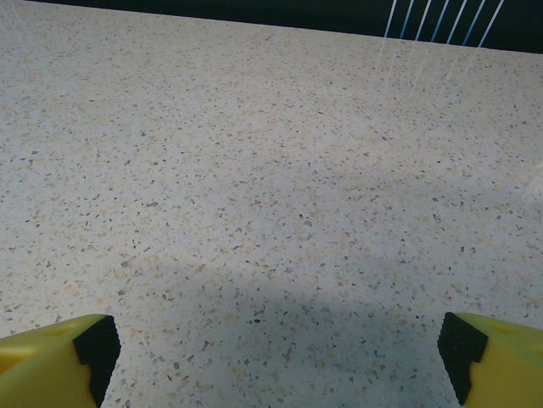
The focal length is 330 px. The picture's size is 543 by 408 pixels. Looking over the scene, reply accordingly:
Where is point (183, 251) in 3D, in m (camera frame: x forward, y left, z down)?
(0.194, 0.052, 0.026)

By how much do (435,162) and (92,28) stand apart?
391 mm

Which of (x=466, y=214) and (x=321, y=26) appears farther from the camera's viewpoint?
(x=321, y=26)

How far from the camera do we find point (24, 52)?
337 millimetres

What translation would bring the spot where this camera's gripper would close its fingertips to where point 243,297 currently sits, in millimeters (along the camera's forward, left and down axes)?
(85, 17, 13)

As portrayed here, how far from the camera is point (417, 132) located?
0.27m

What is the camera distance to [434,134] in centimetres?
26.9

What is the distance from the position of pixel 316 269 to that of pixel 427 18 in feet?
1.16

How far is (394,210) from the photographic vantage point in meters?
0.22

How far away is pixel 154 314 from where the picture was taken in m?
0.17

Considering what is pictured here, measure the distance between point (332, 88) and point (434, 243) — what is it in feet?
0.57

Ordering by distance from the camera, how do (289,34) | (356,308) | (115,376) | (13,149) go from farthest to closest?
(289,34), (13,149), (356,308), (115,376)

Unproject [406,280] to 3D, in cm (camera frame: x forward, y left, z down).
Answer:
(18.6, -7.5, 4.1)

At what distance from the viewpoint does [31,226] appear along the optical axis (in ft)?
0.66

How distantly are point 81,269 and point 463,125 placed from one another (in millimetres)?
303

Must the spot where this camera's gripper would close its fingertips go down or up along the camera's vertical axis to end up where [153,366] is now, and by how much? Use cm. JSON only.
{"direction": "down", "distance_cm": 4.0}

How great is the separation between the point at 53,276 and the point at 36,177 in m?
0.09

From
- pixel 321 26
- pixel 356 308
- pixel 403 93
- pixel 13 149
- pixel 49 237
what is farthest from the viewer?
pixel 321 26

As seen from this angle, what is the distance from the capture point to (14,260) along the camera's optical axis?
18.7 cm

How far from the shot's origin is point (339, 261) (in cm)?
19.3

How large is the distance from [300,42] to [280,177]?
209 mm

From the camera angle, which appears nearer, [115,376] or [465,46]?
[115,376]

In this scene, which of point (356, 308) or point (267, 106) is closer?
point (356, 308)

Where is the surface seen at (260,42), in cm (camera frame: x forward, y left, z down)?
(36.1, 1.4, -17.9)

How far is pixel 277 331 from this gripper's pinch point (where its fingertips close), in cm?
7.8

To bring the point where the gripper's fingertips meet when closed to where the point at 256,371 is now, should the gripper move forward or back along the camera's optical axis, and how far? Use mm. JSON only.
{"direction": "forward", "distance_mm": 62}

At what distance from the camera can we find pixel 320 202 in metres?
0.22
